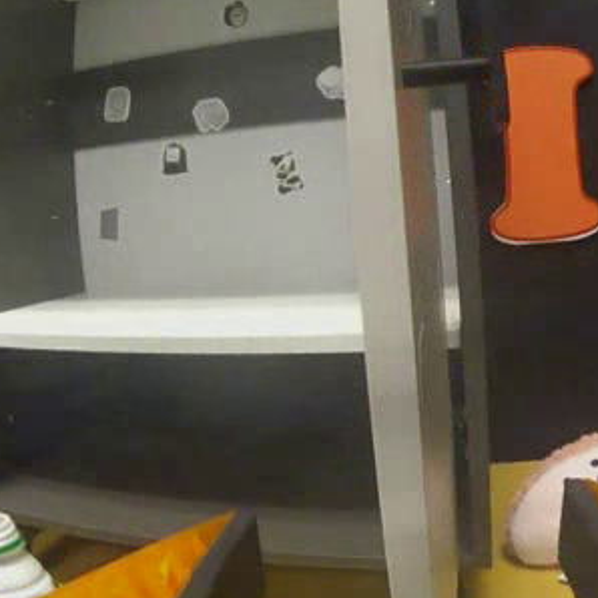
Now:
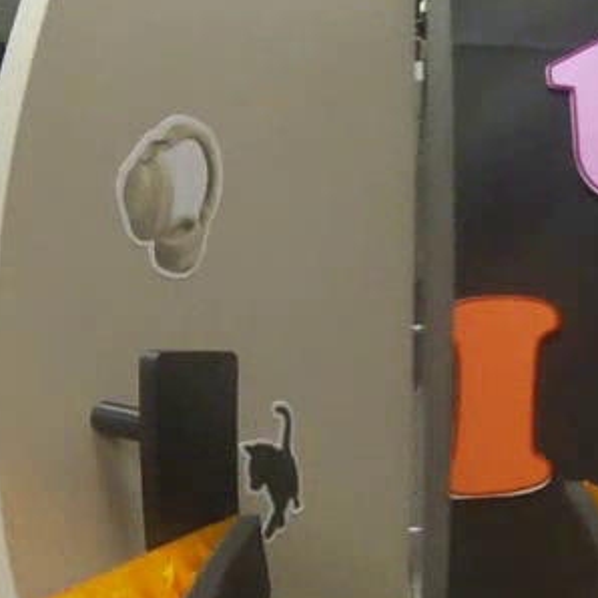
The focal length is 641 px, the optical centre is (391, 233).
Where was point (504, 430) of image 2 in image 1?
[554, 173]
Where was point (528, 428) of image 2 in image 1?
[576, 171]
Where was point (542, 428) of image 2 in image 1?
[589, 171]
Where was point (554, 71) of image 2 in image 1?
out of view
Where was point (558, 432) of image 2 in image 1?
out of view
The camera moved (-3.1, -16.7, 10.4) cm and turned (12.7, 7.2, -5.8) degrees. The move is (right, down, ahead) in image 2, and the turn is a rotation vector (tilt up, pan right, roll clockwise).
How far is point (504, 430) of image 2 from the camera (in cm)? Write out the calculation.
In image 1: (554, 173)
Lens distortion: too large to triangulate
Estimated depth ≈ 80.1 cm
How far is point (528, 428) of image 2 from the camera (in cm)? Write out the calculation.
In image 1: (576, 171)
Lens distortion: too large to triangulate
Estimated depth ≈ 80.4 cm
